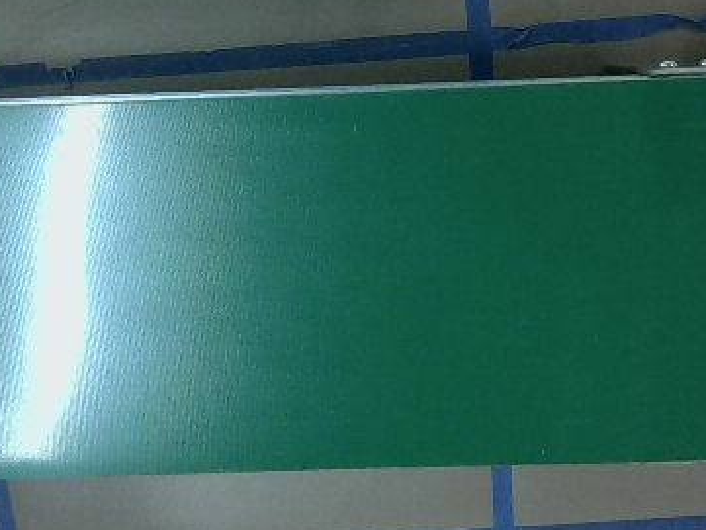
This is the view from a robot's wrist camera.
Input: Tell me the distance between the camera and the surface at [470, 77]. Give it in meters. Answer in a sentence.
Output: Seen from the camera, the surface at [470, 77] lies at a depth of 0.391 meters.
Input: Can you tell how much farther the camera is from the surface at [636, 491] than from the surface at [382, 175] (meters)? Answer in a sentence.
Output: In this image, the surface at [636, 491] is behind the surface at [382, 175] by roughly 0.102 meters.
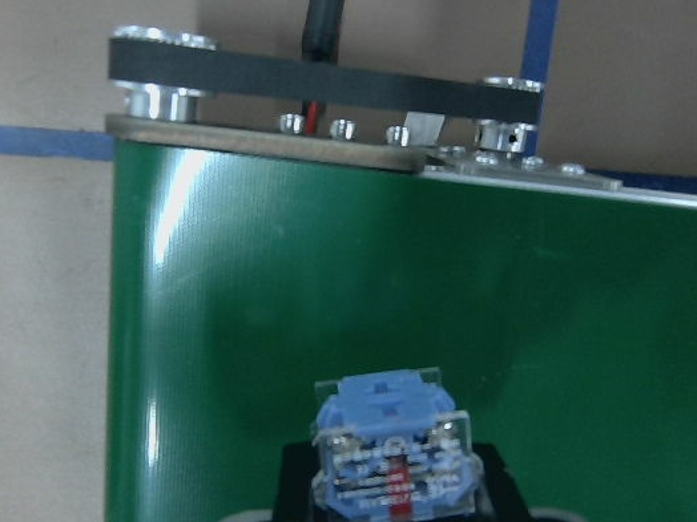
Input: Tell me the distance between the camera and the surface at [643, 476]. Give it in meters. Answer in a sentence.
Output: Seen from the camera, the surface at [643, 476] lies at a depth of 0.191 meters.
